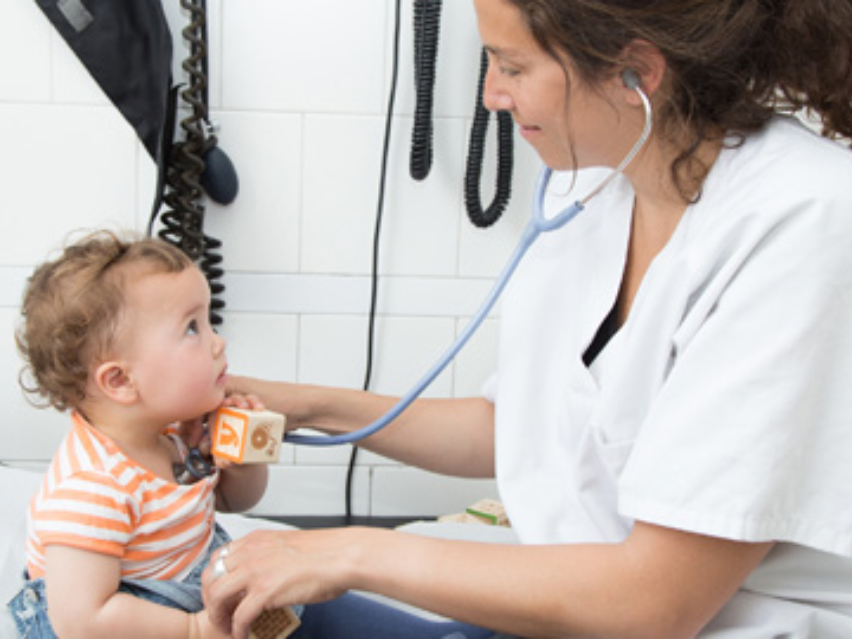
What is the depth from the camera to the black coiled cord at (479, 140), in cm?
184.1
